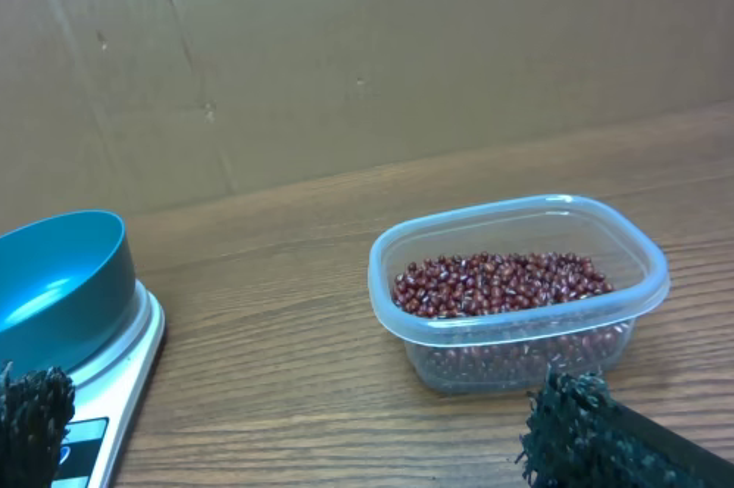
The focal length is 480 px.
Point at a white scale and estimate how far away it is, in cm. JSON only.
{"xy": [109, 378], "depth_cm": 34.5}
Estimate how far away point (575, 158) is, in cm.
52.3
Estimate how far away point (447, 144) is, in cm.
60.5
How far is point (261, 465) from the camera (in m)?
0.284
